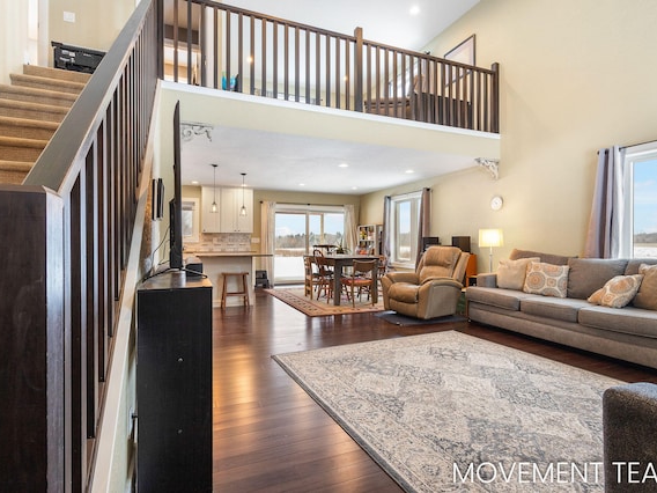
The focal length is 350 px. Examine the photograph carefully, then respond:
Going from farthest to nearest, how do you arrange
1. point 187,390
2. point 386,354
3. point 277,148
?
point 277,148 > point 386,354 > point 187,390

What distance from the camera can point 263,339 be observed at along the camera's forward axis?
401 centimetres

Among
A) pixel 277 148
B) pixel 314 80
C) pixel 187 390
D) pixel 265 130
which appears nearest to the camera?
pixel 187 390

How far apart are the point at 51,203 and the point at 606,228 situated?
5.23m

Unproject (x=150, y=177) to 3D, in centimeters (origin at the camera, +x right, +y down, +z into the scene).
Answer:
(-116, -45, 224)

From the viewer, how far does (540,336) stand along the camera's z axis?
392cm

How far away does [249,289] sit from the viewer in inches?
238

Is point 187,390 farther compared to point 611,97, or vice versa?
point 611,97

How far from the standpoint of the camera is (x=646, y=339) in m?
3.07

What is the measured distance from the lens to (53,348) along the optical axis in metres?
0.47

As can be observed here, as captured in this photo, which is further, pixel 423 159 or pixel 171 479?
pixel 423 159

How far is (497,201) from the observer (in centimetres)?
568

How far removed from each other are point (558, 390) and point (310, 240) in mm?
7553

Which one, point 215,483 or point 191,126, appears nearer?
point 215,483

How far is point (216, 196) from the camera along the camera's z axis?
8.01m

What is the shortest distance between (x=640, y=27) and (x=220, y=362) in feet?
19.0

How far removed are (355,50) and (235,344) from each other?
160 inches

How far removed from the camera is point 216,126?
391 cm

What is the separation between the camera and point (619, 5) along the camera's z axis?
4.13 meters

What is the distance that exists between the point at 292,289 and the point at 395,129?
4.65 m

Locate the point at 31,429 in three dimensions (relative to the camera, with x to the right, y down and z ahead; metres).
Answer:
(-0.39, 0.24, 0.44)

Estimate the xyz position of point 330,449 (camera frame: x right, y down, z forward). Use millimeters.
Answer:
(8, 1130, 1924)

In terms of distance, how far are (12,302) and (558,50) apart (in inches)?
247
